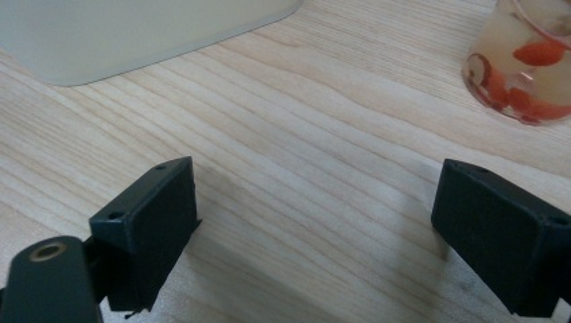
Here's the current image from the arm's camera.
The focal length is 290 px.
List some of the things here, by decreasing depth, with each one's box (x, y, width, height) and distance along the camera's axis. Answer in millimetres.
1. white plastic container: [0, 0, 303, 86], 113 mm
2. clear cup with strawberries: [462, 0, 109, 125], 104 mm

